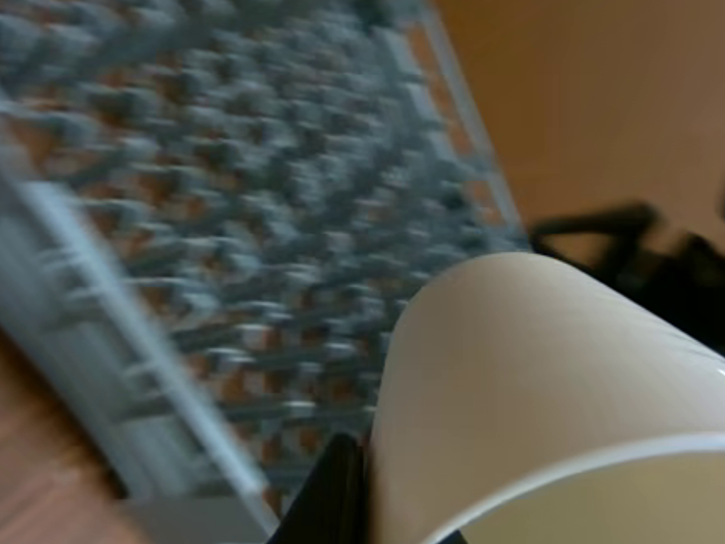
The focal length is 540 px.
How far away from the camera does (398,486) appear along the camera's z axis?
2.78 inches

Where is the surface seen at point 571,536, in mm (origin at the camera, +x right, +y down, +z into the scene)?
(43, 55, 110)

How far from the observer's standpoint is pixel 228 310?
0.374m

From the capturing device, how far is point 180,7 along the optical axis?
15.13 inches

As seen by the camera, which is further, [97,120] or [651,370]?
[97,120]

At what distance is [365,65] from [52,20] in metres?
0.329

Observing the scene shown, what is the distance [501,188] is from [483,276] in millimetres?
557

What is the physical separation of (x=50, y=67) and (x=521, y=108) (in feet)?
2.254

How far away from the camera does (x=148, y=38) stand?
36.0 centimetres

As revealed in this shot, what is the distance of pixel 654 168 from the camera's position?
2.574 ft

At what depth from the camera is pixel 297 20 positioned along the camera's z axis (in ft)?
1.618

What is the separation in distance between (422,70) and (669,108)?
38.9 cm

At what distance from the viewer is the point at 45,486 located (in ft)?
0.886

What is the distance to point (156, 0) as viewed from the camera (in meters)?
0.369

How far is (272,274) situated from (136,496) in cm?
18.2

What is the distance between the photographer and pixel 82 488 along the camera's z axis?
28.5cm

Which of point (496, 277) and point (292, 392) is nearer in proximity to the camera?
point (496, 277)

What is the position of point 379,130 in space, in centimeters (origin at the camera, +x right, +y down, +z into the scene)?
(1.8, -15.0, 56.8)

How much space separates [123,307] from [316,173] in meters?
0.288

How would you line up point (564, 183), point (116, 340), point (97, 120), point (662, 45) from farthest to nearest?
point (564, 183), point (662, 45), point (97, 120), point (116, 340)

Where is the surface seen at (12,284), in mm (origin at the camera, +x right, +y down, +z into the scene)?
(-148, 5, 229)

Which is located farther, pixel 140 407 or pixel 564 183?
pixel 564 183

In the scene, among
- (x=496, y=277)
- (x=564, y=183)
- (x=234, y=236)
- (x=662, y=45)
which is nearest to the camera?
(x=496, y=277)
